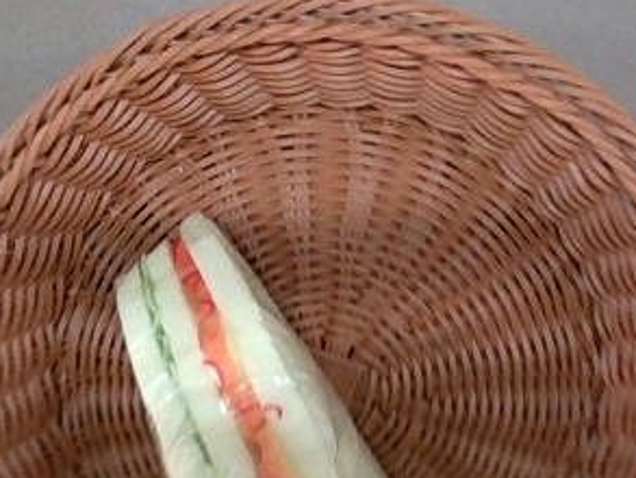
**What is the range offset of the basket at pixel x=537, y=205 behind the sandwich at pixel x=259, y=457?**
72 millimeters.

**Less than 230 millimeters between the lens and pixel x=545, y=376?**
No.

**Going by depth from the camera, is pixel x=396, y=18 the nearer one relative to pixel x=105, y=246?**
Yes.

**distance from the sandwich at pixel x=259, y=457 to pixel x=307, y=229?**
102 millimeters.

